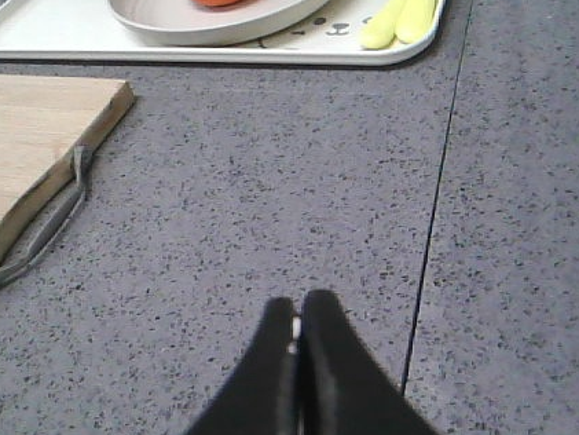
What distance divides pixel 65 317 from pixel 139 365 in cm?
5.2

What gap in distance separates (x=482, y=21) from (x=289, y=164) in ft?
0.589

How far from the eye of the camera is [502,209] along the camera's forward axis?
1.072 ft

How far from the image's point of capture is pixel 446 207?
33.5 cm

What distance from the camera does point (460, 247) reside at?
1.034 feet

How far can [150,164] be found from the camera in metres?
0.403

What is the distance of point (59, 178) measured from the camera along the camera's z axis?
397mm

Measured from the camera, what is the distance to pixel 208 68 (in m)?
0.472

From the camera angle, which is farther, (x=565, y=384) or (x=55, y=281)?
(x=55, y=281)

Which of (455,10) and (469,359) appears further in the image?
(455,10)

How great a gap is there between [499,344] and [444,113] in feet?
0.506

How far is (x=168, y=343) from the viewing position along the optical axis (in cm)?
30.9

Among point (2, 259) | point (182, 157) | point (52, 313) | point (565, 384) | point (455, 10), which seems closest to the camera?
point (565, 384)

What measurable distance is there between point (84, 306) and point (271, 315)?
0.814ft

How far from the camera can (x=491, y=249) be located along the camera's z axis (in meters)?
0.311

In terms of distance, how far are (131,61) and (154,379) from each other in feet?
0.913

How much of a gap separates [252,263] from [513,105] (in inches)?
6.89

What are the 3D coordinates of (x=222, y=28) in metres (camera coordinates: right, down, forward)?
(-0.046, -0.128, 0.451)

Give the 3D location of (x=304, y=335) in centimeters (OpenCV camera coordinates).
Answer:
(0.2, 1.7, 9.8)

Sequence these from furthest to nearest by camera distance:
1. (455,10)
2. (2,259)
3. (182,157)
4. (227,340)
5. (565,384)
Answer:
(455,10)
(182,157)
(2,259)
(227,340)
(565,384)

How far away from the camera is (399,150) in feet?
1.215

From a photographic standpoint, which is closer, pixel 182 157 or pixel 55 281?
pixel 55 281

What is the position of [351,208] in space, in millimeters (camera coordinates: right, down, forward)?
(32, -5, 346)
